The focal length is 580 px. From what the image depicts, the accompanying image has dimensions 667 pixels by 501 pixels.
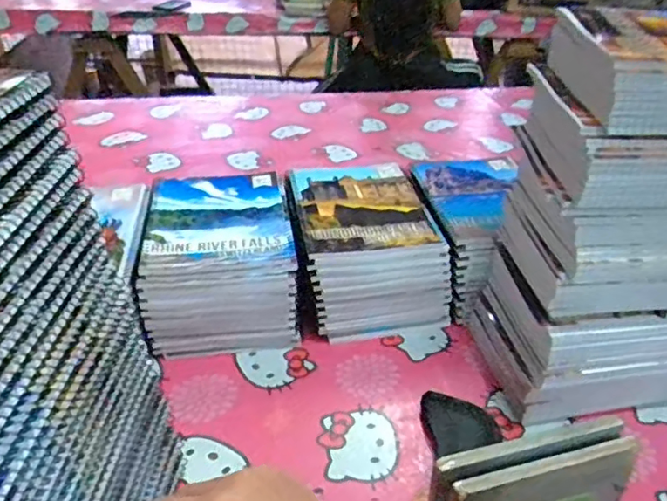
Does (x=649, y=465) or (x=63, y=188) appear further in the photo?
(x=649, y=465)

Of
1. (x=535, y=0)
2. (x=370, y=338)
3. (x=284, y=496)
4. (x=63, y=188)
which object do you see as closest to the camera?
(x=284, y=496)

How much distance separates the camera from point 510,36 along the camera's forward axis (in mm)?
2246

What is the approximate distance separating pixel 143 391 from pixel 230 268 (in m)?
0.165

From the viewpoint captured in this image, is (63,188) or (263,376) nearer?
(63,188)

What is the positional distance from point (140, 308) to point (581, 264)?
417 millimetres

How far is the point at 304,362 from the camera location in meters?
0.633

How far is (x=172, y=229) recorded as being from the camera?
630 millimetres

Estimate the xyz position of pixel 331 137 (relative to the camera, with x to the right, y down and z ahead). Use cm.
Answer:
(-0.3, -22.4, 114.5)

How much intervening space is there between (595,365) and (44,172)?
47.4cm

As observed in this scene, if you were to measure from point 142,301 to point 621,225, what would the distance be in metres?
0.444

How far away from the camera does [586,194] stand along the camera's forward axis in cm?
43.5

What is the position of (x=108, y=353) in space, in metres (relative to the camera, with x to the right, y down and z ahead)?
(-0.146, 0.067, 0.385)

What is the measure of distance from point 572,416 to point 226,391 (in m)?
0.350

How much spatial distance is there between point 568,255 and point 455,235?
177mm

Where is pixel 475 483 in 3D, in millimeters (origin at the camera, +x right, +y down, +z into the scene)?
(95, 155, 377)

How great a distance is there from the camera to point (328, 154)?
108.0 centimetres

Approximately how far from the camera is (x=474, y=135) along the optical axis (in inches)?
46.28

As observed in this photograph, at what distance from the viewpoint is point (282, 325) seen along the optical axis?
623mm

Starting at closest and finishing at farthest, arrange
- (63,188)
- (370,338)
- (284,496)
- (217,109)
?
(284,496)
(63,188)
(370,338)
(217,109)

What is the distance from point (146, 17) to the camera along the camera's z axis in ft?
6.719

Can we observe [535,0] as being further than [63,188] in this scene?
Yes

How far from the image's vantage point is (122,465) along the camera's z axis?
0.412 meters
